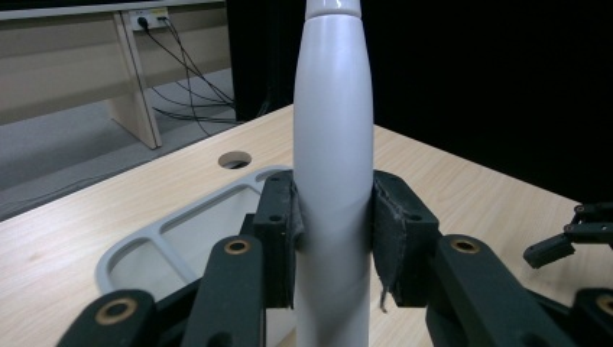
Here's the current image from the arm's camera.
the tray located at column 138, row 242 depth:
19 cm.
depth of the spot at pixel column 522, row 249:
35 cm.
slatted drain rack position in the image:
Can't see any slatted drain rack.
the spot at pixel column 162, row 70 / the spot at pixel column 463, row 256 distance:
161 cm.
